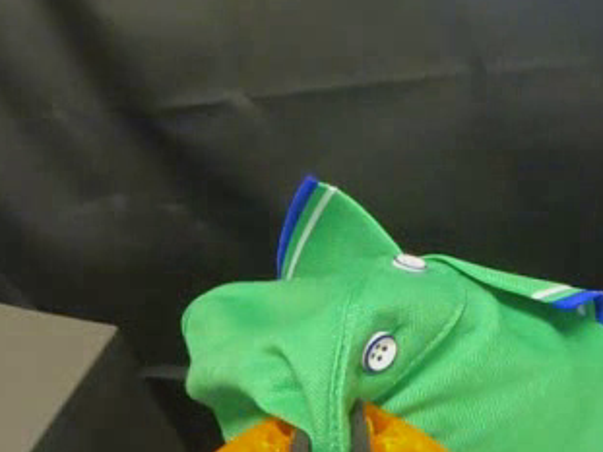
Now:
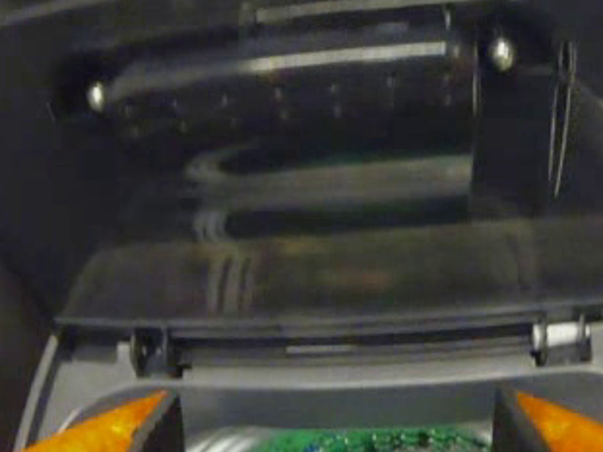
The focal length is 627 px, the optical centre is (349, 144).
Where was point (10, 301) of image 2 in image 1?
out of view
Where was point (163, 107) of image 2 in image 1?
out of view
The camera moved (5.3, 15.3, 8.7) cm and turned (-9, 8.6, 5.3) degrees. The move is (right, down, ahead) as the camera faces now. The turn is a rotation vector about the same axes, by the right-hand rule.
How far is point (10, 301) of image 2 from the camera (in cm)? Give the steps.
In image 1: out of view, so can't triangulate
Depth ≈ 32.9 cm
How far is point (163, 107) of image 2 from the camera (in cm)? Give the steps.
In image 1: out of view, so can't triangulate
Depth ≈ 23.0 cm
